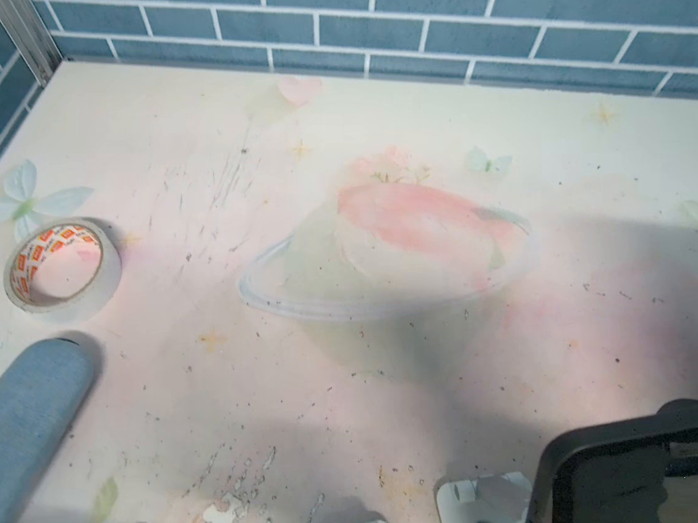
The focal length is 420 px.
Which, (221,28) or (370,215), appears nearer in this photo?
(370,215)

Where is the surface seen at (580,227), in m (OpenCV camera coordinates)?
(0.214, -0.027, 0.420)

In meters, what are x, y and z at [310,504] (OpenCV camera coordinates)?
(-0.028, 0.161, 0.280)

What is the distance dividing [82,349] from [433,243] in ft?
1.034

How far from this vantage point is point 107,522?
10.44 inches

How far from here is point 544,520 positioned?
0.522 ft

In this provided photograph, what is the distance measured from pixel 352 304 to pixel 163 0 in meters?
0.427

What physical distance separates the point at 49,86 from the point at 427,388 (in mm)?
559

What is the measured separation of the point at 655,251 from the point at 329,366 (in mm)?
314

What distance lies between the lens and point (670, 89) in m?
0.550

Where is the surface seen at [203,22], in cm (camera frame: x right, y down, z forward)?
(-18.6, -27.5, 52.9)

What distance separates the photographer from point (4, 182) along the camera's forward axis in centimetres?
42.4

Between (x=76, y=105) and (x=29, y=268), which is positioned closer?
(x=29, y=268)

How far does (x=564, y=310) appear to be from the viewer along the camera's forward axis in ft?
1.219

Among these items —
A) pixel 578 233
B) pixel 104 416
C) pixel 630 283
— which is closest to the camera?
pixel 104 416

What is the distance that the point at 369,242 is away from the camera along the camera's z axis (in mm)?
399

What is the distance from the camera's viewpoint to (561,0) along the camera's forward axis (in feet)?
1.584

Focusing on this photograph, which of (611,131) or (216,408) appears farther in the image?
(611,131)

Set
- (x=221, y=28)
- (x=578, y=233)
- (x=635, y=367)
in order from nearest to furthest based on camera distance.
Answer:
(x=635, y=367), (x=578, y=233), (x=221, y=28)

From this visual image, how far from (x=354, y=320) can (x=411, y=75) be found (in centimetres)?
34.4

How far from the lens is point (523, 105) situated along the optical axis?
1.657ft

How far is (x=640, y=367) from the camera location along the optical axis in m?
0.349

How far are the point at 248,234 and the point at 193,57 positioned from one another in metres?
0.307
